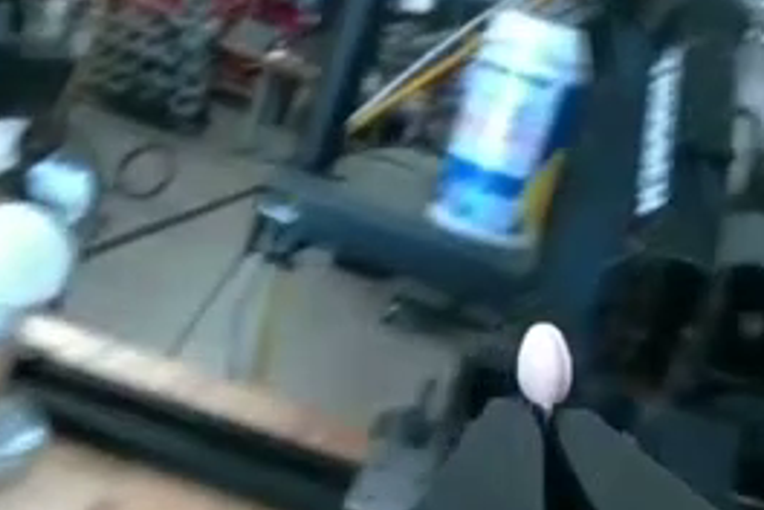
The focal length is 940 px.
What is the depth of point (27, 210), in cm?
50.8
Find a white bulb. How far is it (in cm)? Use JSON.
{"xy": [13, 244], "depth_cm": 49.6}
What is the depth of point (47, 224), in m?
0.511
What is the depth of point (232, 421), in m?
0.663
